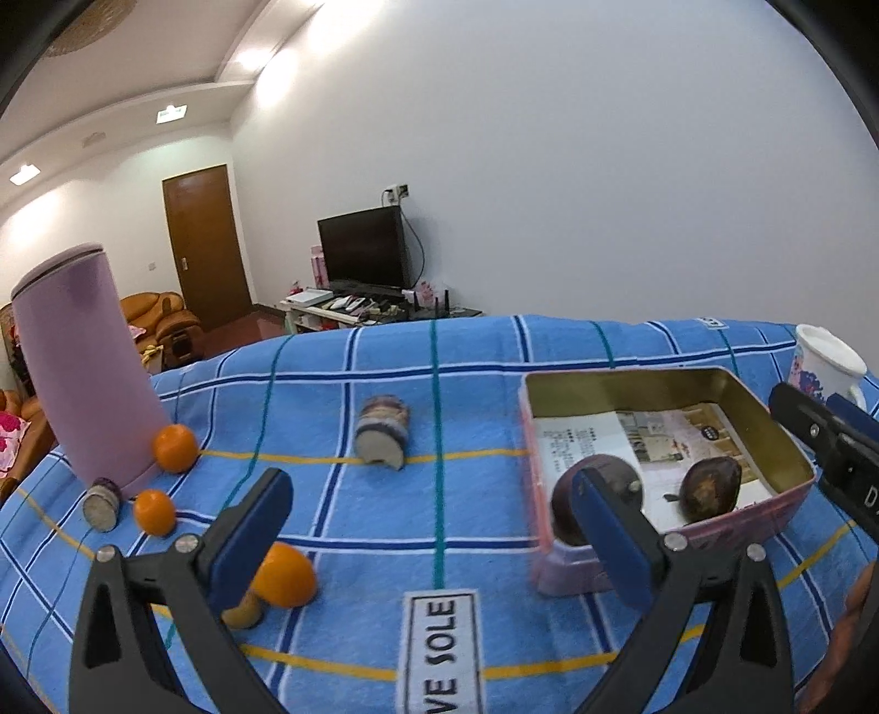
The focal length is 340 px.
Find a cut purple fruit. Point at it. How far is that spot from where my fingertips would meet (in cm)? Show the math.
Where the fingertips would meet: pixel (428, 463), depth ~ 13.1 cm
Cut purple fruit: pixel (383, 431), depth ~ 22.8 cm
Forward = object depth - fingertip depth = 22.8 - 13.1 = 9.7 cm
Right of the fingertips ~ -3.1 cm
Down from the fingertips ~ 0.4 cm
Total distance = sqrt(forward**2 + right**2 + down**2) = sqrt(9.7**2 + (-3.1)**2 + 0.4**2) = 10.2 cm
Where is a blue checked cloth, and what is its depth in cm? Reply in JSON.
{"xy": [440, 384], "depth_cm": 28.0}
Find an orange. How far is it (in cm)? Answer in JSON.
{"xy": [286, 574], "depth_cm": 13.2}
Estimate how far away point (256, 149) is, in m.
2.559
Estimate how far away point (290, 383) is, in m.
0.293
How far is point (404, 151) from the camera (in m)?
1.465
